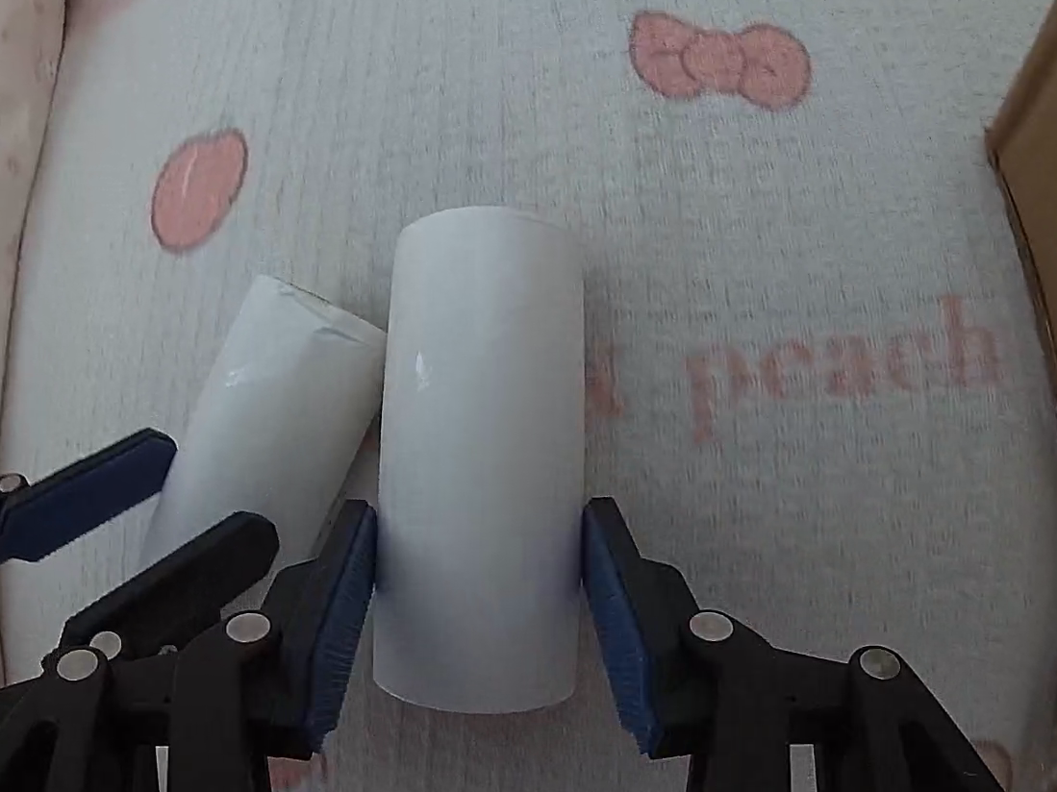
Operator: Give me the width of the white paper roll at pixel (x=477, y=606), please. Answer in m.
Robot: 0.040
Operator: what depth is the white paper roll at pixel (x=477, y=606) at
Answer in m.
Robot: 0.100
